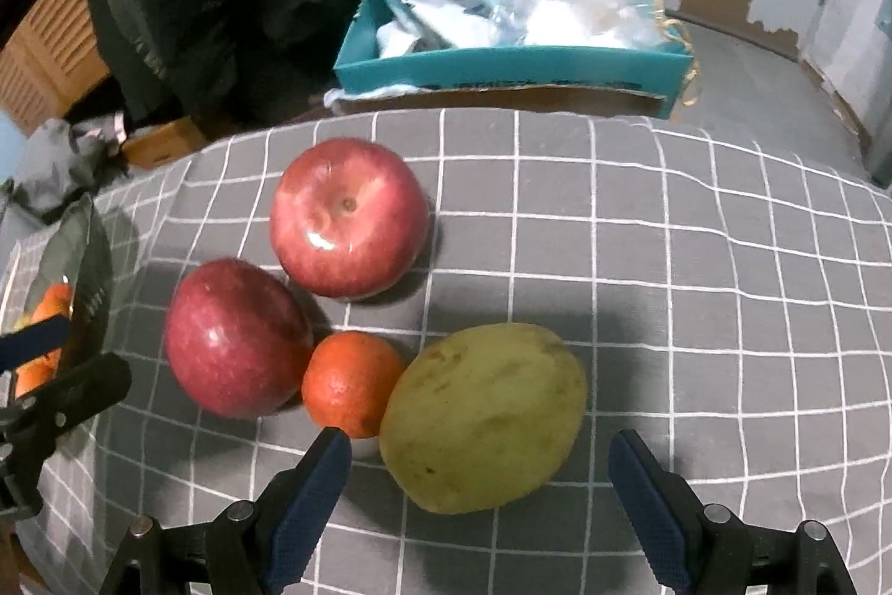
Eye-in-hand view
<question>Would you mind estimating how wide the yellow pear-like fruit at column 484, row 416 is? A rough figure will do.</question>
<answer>approximately 7 cm</answer>
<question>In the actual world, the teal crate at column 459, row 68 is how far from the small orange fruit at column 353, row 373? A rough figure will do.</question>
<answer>approximately 30 cm</answer>
